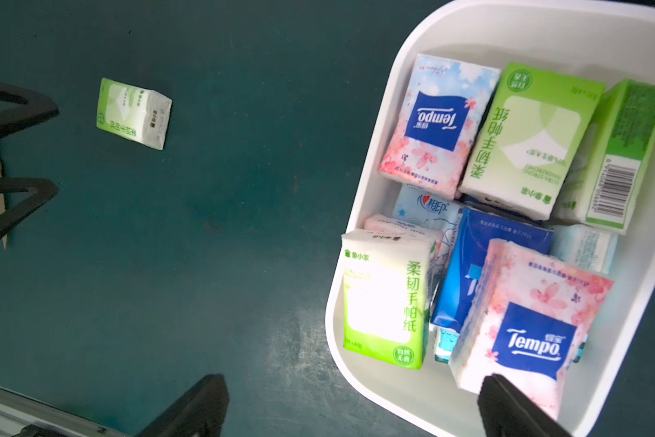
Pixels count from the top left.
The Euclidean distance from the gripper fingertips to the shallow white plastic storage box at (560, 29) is 21.5 centimeters.
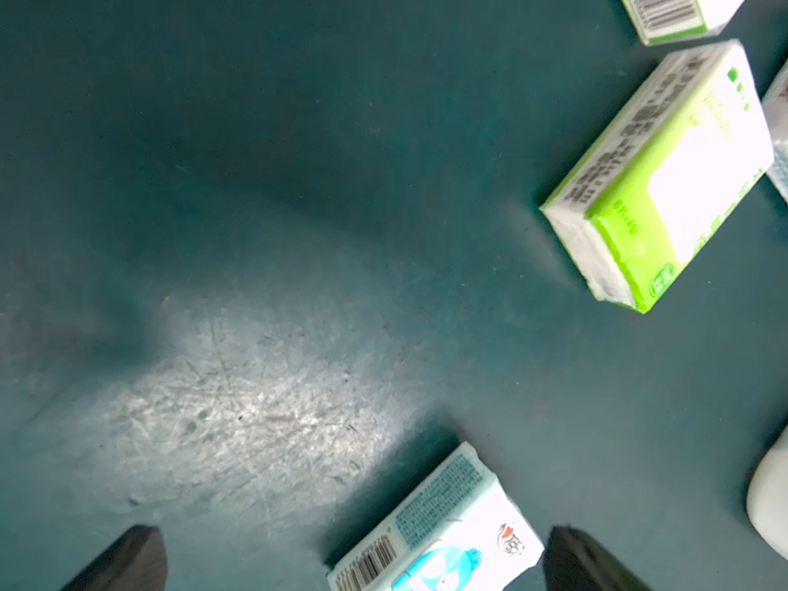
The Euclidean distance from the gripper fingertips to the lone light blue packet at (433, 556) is 7.4 centimeters.
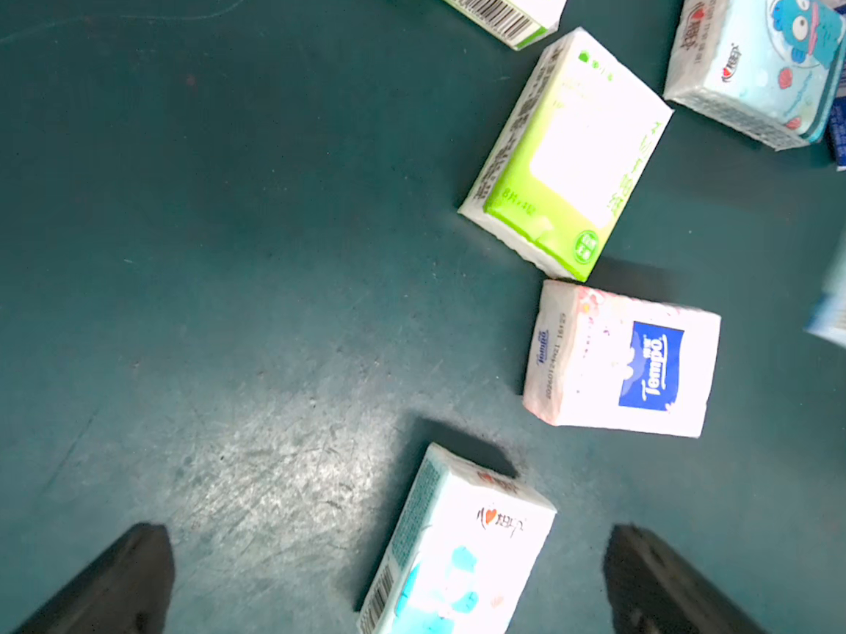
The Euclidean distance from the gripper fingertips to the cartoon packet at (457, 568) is 10.3 centimeters.
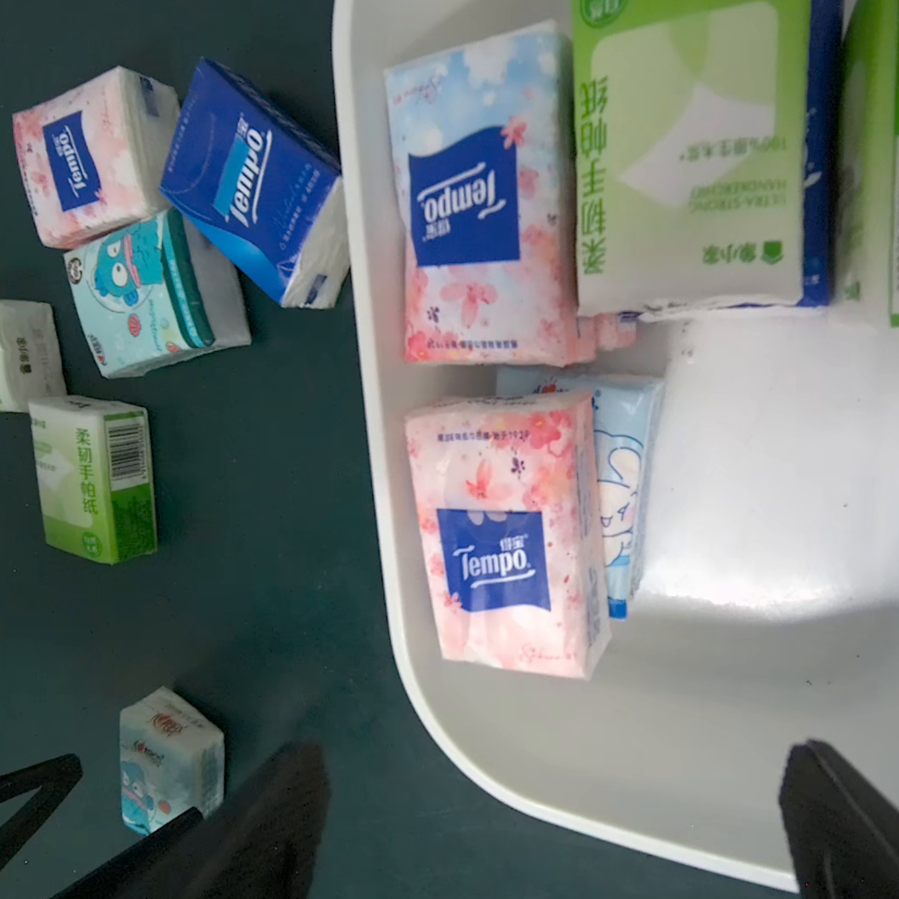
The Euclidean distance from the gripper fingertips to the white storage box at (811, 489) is 13.3 centimeters.
